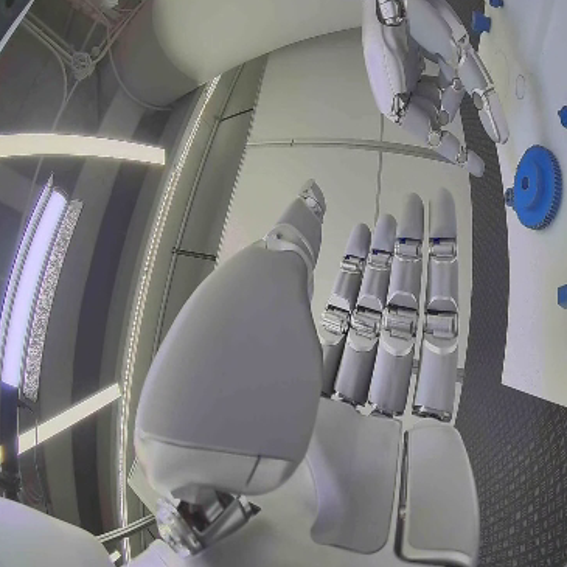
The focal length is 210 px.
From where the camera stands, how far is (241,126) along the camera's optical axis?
1.616m

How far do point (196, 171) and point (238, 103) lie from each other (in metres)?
0.663

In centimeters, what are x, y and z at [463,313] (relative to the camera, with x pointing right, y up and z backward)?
(71.8, -10.0, -65.3)

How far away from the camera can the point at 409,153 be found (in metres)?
0.801

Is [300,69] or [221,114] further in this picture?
[221,114]

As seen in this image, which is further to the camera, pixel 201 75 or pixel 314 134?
pixel 201 75

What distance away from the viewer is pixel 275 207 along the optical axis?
105.8 centimetres

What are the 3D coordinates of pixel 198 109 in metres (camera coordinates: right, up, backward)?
(-0.760, 1.211, -1.520)

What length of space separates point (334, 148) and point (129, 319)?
64.65 inches

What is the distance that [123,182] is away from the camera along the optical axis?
1.433 metres

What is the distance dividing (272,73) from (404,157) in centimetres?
105.1

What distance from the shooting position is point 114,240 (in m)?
1.426

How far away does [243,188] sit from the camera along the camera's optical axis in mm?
1166

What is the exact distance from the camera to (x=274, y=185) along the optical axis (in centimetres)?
108.0

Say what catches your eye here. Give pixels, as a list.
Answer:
- gear [536, 185]

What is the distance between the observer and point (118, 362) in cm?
130.8

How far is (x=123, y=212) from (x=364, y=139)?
6.075 ft

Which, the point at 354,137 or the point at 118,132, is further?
the point at 118,132
